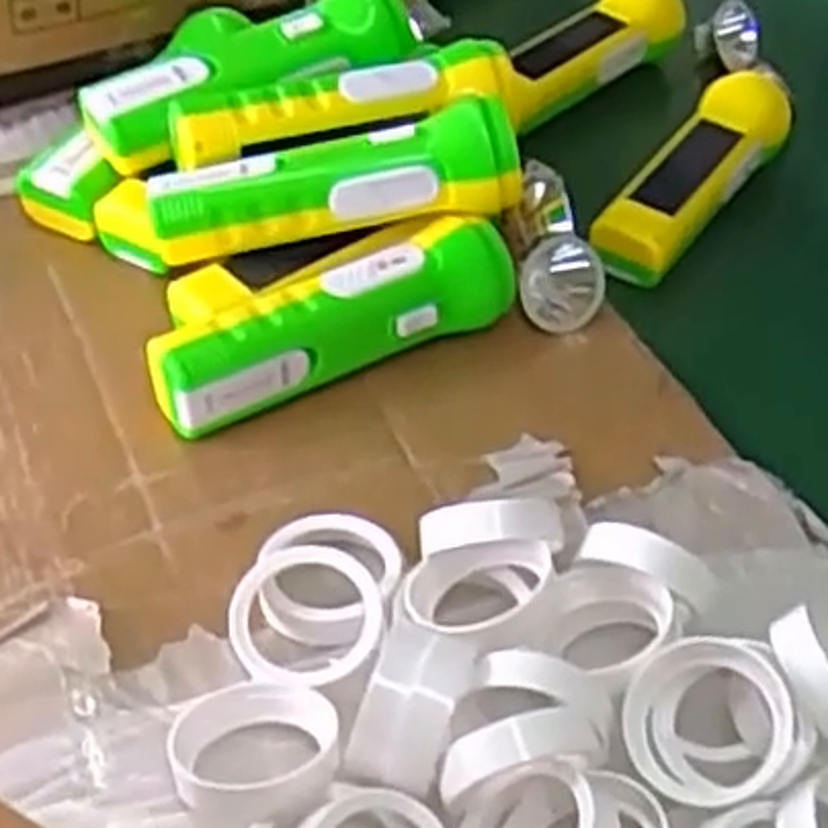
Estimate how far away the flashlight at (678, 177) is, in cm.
64.2
